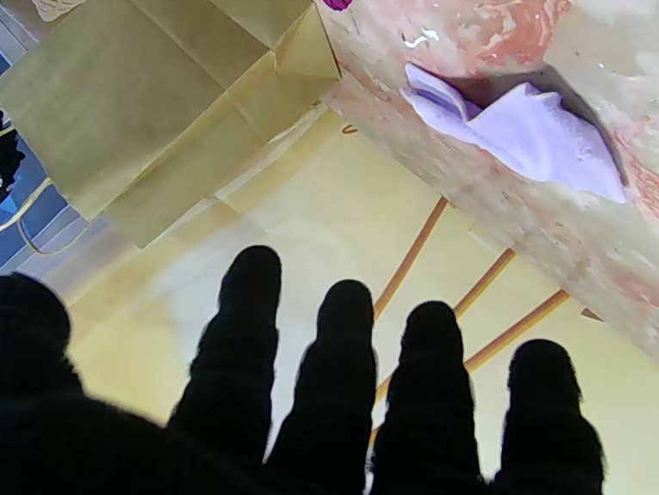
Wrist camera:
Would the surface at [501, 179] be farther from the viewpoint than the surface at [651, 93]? yes
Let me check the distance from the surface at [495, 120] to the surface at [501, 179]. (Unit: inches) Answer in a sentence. The actual distance between the surface at [495, 120] and the surface at [501, 179] is close to 4.8 inches.
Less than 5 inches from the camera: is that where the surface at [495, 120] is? no
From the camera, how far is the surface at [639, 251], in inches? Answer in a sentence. The surface at [639, 251] lies at roughly 12.1 inches from the camera.
